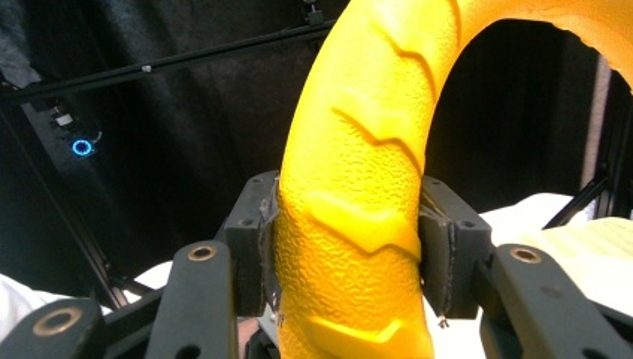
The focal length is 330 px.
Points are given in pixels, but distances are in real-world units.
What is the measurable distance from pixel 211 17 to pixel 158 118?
15.39 inches

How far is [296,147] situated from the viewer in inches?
3.31

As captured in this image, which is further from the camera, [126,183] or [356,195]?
[126,183]

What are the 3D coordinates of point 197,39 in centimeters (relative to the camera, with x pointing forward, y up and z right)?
(102.5, 44.7, -37.3)

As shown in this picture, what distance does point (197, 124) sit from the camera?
3.773 feet

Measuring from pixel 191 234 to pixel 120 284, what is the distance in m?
0.39

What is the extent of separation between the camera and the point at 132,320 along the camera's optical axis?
6.4cm

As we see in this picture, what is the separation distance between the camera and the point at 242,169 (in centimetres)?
123.0

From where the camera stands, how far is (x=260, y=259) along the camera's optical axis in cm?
7.5

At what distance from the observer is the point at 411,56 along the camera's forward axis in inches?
3.07

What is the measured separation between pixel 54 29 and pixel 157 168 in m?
0.52

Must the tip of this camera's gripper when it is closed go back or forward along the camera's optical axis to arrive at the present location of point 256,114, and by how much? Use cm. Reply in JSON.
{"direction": "forward", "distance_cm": 104.6}

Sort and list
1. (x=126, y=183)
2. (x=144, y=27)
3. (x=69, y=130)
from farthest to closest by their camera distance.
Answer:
1. (x=126, y=183)
2. (x=69, y=130)
3. (x=144, y=27)

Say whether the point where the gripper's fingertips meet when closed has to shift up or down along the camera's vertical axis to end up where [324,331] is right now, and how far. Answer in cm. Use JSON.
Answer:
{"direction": "down", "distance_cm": 2.8}

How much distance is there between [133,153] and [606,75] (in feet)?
5.70

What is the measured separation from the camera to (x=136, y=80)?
1.07 metres

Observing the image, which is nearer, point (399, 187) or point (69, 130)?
point (399, 187)

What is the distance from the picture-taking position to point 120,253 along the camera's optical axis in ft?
4.51

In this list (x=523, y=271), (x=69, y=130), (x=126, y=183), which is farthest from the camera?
(x=126, y=183)

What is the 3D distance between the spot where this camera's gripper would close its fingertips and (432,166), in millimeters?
1288

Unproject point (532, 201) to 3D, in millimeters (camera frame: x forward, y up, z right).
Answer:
(1356, -88, 915)

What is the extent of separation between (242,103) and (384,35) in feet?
3.66

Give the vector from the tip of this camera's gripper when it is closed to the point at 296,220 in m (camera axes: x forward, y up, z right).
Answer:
(-0.032, -0.002, -0.014)

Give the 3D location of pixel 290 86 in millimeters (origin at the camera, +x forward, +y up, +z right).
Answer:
(1141, 332, -87)

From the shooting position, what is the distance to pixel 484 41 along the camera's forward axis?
44.82 inches

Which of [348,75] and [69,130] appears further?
[69,130]

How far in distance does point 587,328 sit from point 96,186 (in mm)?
1491
